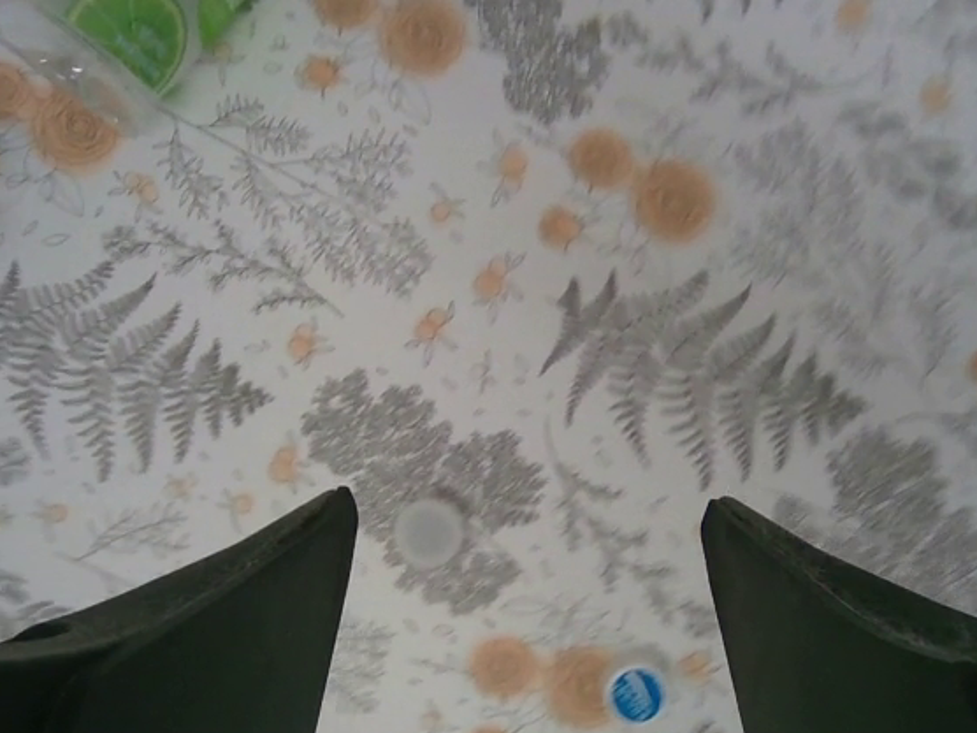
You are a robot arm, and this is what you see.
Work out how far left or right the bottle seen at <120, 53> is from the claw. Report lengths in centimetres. left: 17
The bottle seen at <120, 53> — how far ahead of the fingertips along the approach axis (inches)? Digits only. 9
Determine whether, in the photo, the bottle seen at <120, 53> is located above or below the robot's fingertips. above
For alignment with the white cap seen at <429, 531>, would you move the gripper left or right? left
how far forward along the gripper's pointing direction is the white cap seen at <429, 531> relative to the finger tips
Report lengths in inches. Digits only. 4
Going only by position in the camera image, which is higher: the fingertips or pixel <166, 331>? pixel <166, 331>
